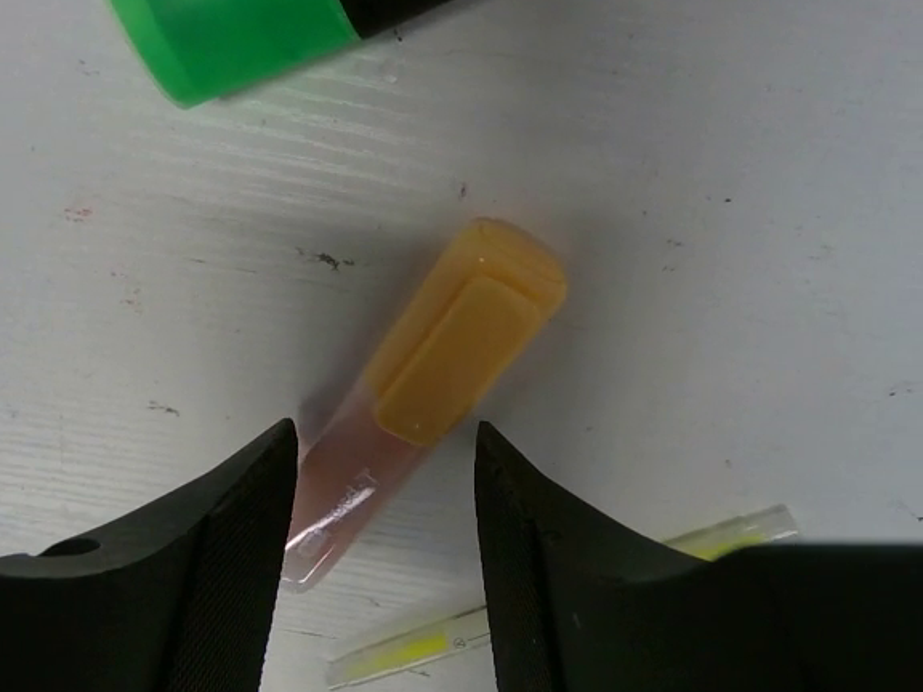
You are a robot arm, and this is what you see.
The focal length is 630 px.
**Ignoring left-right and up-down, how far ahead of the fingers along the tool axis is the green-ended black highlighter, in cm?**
about 1.4 cm

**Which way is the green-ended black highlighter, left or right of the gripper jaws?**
left

